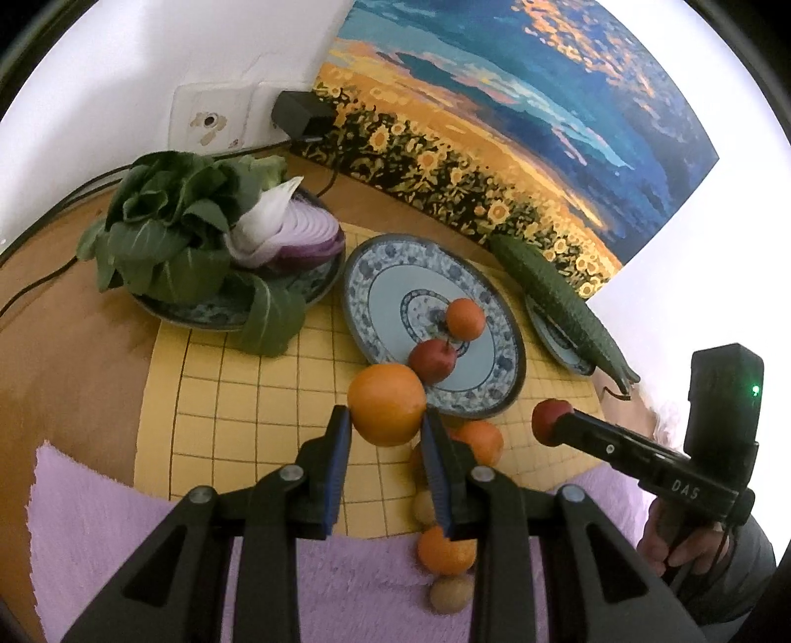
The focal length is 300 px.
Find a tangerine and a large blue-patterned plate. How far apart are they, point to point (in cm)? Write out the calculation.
Tangerine: pixel (385, 396), depth ≈ 11.4 cm
Large blue-patterned plate: pixel (402, 282), depth ≈ 25.4 cm
Difference across the image ≈ 7.1 cm
Depth difference = 25.4 − 11.4 = 14.0 cm
Distance = √(difference across the image² + depth difference²) = √(7.1² + 14.0²) = 15.7 cm
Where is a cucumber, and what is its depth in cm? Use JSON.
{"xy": [523, 262], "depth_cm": 29.8}
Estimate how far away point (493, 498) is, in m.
0.067
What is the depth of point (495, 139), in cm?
27.3
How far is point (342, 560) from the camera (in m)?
0.120
